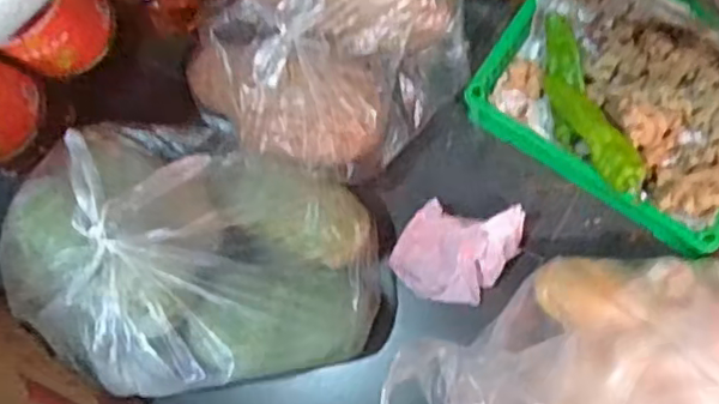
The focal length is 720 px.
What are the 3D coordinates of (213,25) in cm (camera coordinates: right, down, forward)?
(-18.8, -23.2, 100.6)

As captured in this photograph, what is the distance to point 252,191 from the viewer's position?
0.99 m

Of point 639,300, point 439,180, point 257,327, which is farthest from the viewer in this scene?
point 439,180

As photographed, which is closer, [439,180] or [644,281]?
[644,281]

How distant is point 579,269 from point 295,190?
0.40 m

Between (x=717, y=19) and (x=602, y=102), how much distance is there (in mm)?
192

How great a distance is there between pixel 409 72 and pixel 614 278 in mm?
413

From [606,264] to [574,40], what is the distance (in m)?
0.33

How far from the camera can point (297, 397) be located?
107.8 centimetres

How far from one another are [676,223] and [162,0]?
809 mm

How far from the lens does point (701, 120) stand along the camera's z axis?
974 millimetres

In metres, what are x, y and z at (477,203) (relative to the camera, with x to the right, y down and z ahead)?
(0.189, 0.002, 1.135)

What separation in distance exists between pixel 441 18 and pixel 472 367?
0.49 metres

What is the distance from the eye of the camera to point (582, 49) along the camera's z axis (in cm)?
103.7

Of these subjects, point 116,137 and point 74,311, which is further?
point 116,137

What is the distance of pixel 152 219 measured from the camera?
0.93 m

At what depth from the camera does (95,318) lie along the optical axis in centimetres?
92.5

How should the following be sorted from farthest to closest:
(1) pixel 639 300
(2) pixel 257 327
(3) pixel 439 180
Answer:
(3) pixel 439 180 → (2) pixel 257 327 → (1) pixel 639 300

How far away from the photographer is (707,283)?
0.86 m

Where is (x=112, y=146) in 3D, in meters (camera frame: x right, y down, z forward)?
(-0.334, -0.073, 1.050)

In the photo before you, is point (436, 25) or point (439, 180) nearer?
point (436, 25)

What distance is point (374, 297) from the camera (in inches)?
40.58

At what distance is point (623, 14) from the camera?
103.0 centimetres
